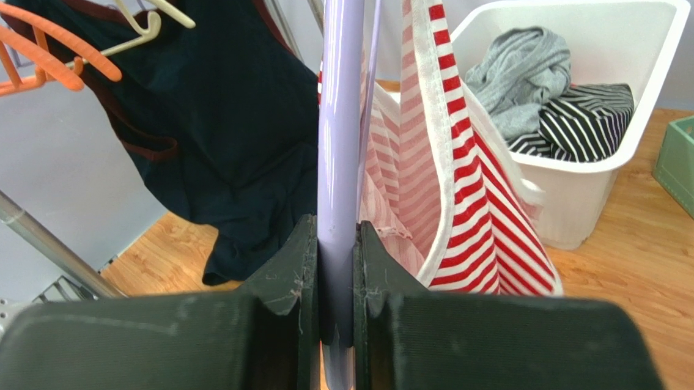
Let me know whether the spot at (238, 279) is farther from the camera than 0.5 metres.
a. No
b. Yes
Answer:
b
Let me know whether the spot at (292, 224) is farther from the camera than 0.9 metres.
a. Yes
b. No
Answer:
b
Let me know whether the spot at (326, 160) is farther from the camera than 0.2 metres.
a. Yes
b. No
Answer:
b
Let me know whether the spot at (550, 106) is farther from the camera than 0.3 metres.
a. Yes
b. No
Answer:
a
